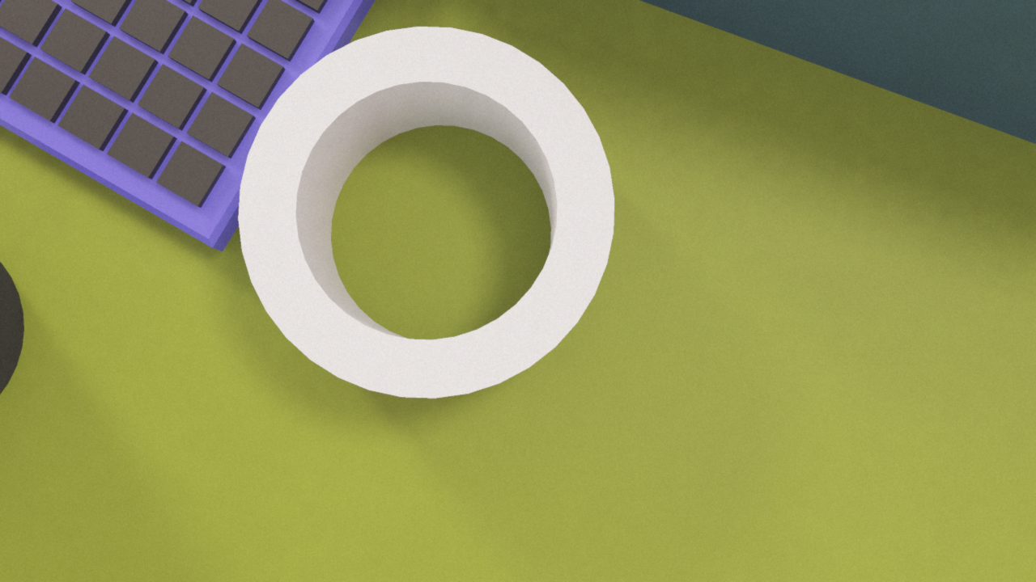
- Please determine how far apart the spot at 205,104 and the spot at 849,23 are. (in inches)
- Around 8 inches
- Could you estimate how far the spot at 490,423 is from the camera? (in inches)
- Around 12 inches
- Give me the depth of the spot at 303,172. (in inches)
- Around 10 inches
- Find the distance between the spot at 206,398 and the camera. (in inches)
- Around 12 inches
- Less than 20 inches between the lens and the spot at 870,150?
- Yes
